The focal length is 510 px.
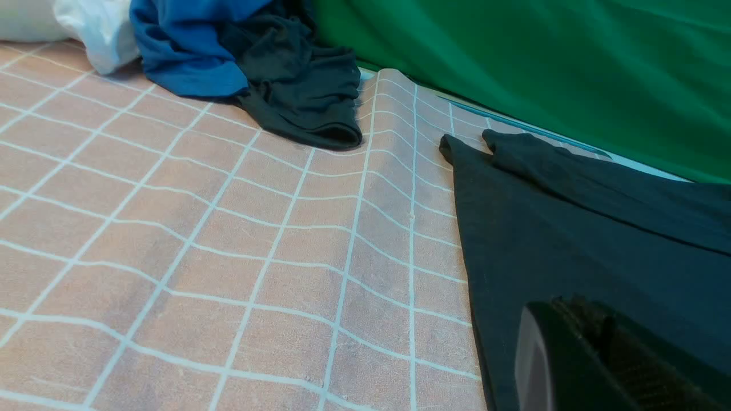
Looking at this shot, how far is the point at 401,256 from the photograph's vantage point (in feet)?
1.176

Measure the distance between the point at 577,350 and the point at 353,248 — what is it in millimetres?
257

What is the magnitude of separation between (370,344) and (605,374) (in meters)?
0.208

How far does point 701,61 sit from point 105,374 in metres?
0.660

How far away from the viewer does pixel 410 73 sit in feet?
2.028

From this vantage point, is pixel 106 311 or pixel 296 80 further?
pixel 296 80

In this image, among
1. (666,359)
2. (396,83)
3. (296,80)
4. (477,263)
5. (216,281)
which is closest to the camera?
(666,359)

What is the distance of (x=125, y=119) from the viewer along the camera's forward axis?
1.256ft

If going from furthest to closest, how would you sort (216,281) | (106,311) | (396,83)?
1. (396,83)
2. (216,281)
3. (106,311)

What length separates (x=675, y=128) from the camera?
0.637 meters

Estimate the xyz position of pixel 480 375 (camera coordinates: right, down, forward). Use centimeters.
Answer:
(6.5, 9.4, 29.5)

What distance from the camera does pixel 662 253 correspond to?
1.547 ft

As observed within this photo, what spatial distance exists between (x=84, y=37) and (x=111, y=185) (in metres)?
0.129

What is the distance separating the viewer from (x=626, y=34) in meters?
0.577

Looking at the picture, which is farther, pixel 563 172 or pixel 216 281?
pixel 563 172

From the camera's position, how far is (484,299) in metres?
0.346

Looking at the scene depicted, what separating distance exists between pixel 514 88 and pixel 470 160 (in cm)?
18.4

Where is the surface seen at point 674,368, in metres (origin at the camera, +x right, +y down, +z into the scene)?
(0.054, 0.027, 0.091)

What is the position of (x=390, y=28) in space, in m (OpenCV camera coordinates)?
(0.026, -0.208, 0.585)

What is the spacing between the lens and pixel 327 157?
0.430 meters

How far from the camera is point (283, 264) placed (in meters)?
0.317

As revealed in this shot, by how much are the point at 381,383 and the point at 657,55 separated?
0.527 metres

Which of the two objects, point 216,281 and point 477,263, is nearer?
point 216,281
